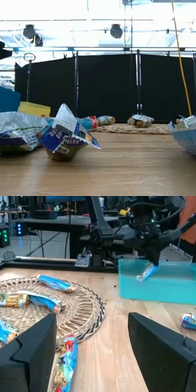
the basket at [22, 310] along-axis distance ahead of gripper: 12.3 in
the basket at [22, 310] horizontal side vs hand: left
